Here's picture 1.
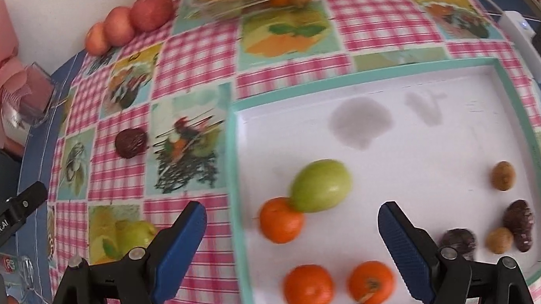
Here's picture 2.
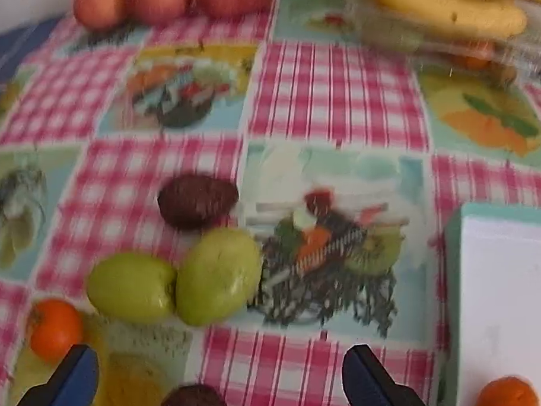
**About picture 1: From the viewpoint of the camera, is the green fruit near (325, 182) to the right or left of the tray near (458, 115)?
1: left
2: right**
1: left

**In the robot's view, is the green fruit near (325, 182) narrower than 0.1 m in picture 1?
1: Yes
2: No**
1: Yes

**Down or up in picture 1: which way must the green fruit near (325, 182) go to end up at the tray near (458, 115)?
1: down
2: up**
2: up

